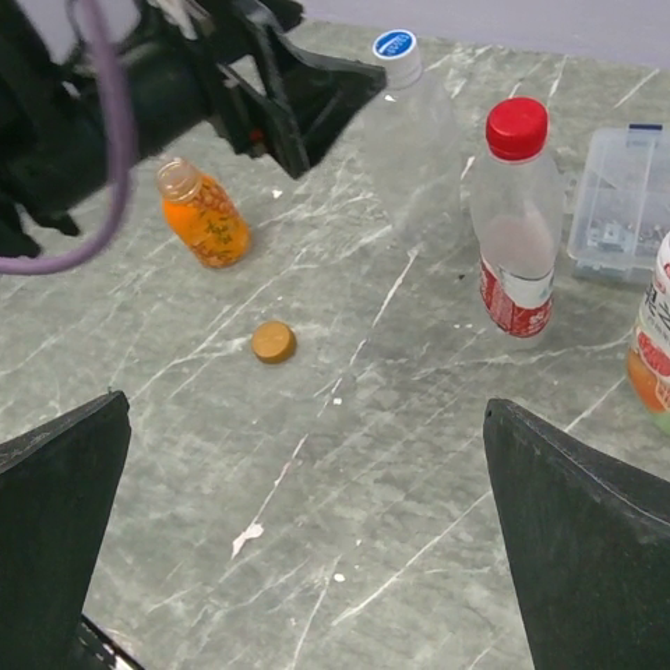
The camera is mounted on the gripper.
Input: fingertips to the white-labelled bottle at (518, 198), forward component along the approach axis only?
A: 0.14 m
B: 0.42 m
C: 0.20 m
D: 0.29 m
Output: C: 0.20 m
Input: Is the white-labelled bottle at (518, 198) sitting left or right of the fingertips?
A: left
B: right
Output: B: right
